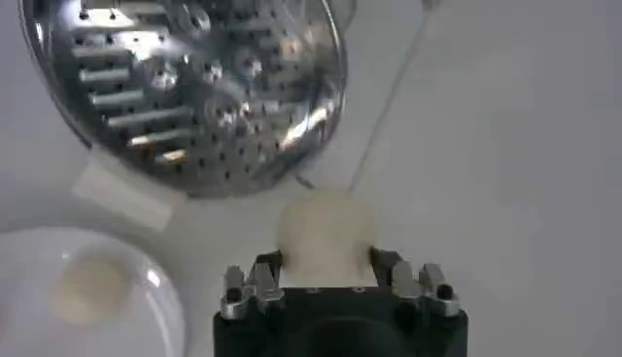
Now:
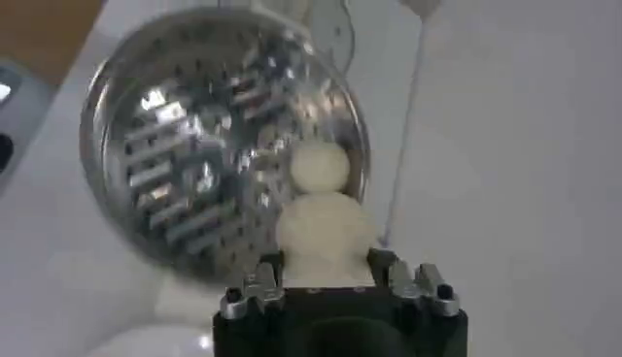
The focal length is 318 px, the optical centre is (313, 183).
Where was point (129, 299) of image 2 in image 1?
[55, 199]
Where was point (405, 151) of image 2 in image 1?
[380, 127]
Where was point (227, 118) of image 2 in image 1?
[205, 22]
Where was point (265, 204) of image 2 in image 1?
[228, 121]
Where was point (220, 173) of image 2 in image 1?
[181, 75]
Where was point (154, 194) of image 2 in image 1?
[104, 75]
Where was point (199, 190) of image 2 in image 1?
[157, 87]
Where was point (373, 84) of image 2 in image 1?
[363, 54]
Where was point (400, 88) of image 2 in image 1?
[389, 66]
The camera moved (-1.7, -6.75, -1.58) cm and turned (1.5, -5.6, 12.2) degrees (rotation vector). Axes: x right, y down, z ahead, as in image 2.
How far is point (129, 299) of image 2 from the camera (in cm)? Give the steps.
Same point in image 1: (55, 199)
Lens distortion: small
Without the rotation = (55, 199) rotated by (-1.5, 5.6, -12.2) degrees = (111, 253)
Shift in y = 253 − 299 = -46 px
Pixels from centre = 253 − 183 = 70 px
Depth = (focal length × move down − pixels from centre × move ahead) ÷ shift = (318 × (-6.75) − 70 × (-1.58)) ÷ (-46) = (-2146.5 − (-110.6)) ÷ (-46) = -2035.9 ÷ (-46) = 44.3 cm
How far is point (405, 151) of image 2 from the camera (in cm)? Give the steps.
Same point in image 1: (380, 127)
Lens distortion: small
Without the rotation = (380, 127) rotated by (-1.5, 5.6, -12.2) degrees = (400, 118)
Shift in y = 118 − 151 = -33 px
Pixels from centre = 118 − 183 = -65 px
Depth = (focal length × move down − pixels from centre × move ahead) ÷ shift = (318 × (-6.75) − (-65) × (-1.58)) ÷ (-33) = (-2146.5 − 102.7) ÷ (-33) = -2249.2 ÷ (-33) = 68.2 cm
